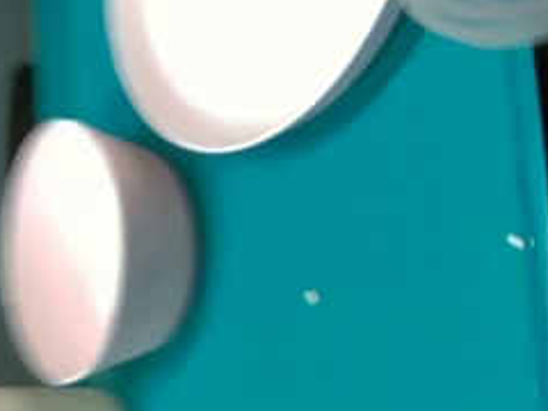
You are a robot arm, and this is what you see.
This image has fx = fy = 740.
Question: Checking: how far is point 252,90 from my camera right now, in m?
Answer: 0.302

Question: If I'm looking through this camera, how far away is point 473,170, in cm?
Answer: 23.1

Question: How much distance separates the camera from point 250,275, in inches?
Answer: 12.1

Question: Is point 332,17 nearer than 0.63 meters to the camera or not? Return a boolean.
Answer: true

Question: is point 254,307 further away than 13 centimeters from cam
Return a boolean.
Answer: true

